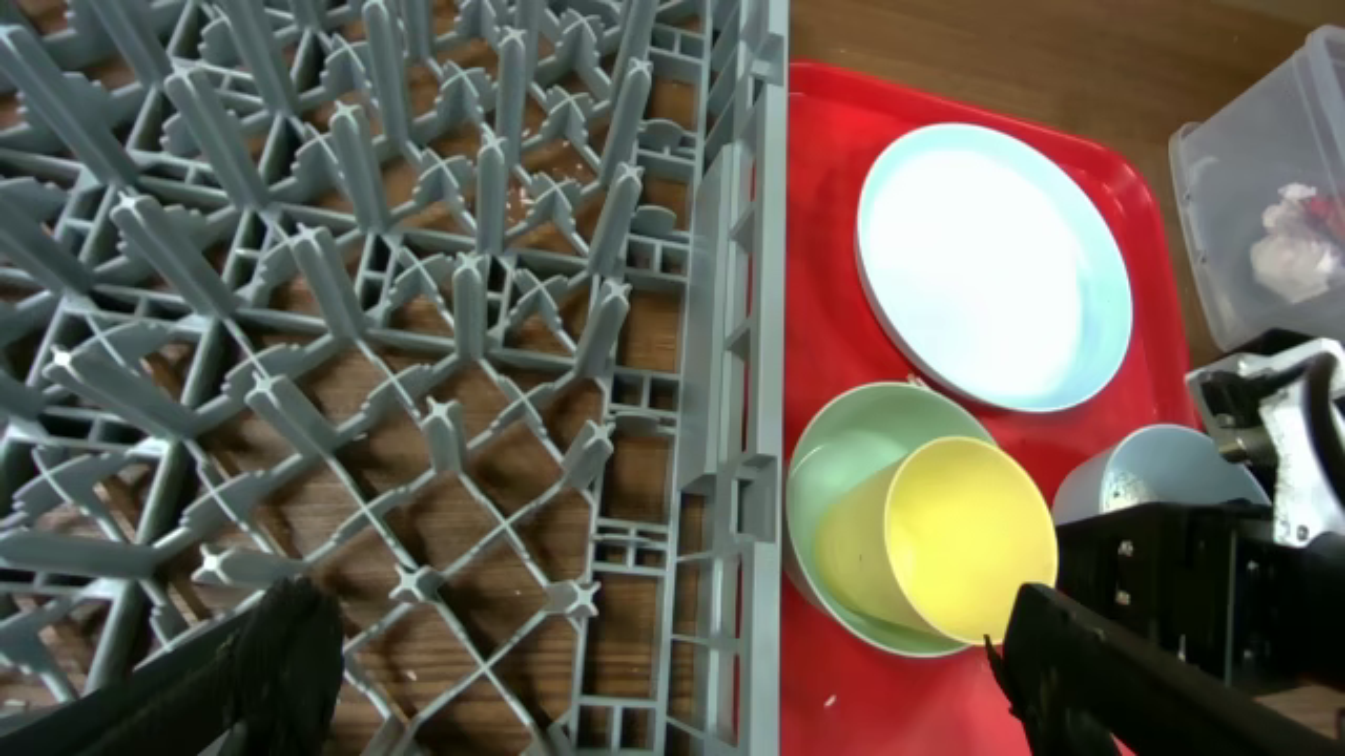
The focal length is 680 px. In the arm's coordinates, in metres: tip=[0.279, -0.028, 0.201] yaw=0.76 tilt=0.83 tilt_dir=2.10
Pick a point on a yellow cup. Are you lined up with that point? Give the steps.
Yellow cup: pixel (936, 536)
Where the gripper would land, going straight down: (549, 621)
Offset right in the image: about 0.169 m
Offset up in the image: about 0.038 m
Image right, in the arm's axes = (cos(yaw), sin(yaw)) = (cos(0.76), sin(0.76)) = (0.725, 0.689)
Image up, in the arm's axes = (-sin(yaw), cos(yaw)) = (-0.689, 0.725)
Move = offset right * image right + offset up * image up = 0.169 * (0.725, 0.689) + 0.038 * (-0.689, 0.725) = (0.096, 0.144) m
New position = tip + move = (0.279, -0.028) + (0.096, 0.144) = (0.375, 0.116) m
Distance to move = sqrt(0.096^2 + 0.144^2) = 0.173 m
Lined up (within 0.02 m)? 0.173 >= 0.02, so no
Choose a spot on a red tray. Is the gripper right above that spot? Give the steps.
Red tray: pixel (871, 702)
Where the gripper would land, going straight down: (549, 621)
Offset right in the image: about 0.149 m
Offset up in the image: about -0.034 m
Image right, in the arm's axes = (cos(yaw), sin(yaw)) = (cos(0.76), sin(0.76)) = (0.725, 0.689)
Image up, in the arm's axes = (-sin(yaw), cos(yaw)) = (-0.689, 0.725)
Move = offset right * image right + offset up * image up = 0.149 * (0.725, 0.689) + (-0.034) * (-0.689, 0.725) = (0.131, 0.078) m
New position = tip + move = (0.279, -0.028) + (0.131, 0.078) = (0.410, 0.050) m
Distance to move = sqrt(0.131^2 + 0.078^2) = 0.152 m
Lined up (within 0.02 m)? 0.152 >= 0.02, so no
